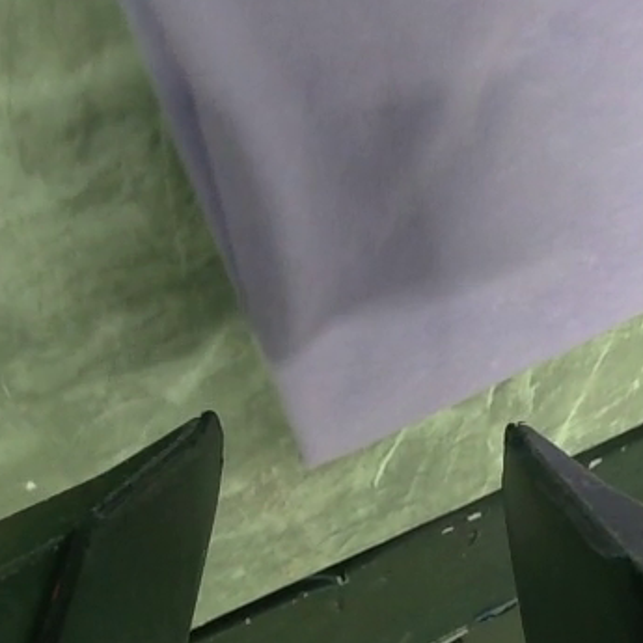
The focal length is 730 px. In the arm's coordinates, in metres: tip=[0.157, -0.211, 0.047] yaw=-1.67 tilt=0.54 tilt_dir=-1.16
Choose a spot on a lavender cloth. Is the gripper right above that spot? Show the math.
Lavender cloth: pixel (479, 129)
Spot straight below the gripper: (288, 334)
Gap right in the picture: about 0.050 m
Gap up in the picture: about 0.044 m
Picture right, in the arm's axes = (cos(yaw), sin(yaw)) = (cos(-1.67), sin(-1.67)) = (-0.099, -0.995)
Picture up, in the arm's axes = (-sin(yaw), cos(yaw)) = (0.995, -0.099)
Move = gap right * picture right + gap up * picture up = 0.050 * (-0.099, -0.995) + 0.044 * (0.995, -0.099) = (0.039, -0.054) m
Target = tip + move = (0.157, -0.211) + (0.039, -0.054) = (0.196, -0.265) m
Length of the move = sqrt(0.039^2 + (-0.054)^2) = 0.067 m
Lined up (within 0.02 m)? 0.067 >= 0.02, so no
